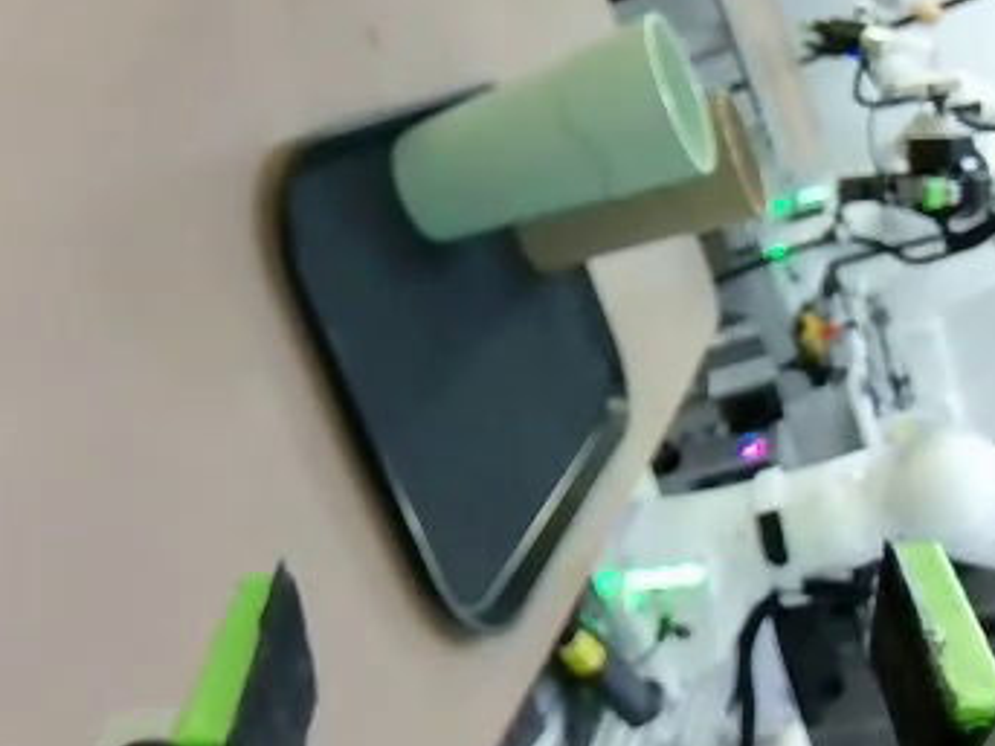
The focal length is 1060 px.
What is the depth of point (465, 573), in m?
0.51
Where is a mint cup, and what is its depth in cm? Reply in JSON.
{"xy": [610, 126], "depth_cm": 51.4}
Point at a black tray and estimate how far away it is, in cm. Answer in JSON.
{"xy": [468, 361], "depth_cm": 58.4}
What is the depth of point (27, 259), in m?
0.33
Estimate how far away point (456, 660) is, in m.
0.48
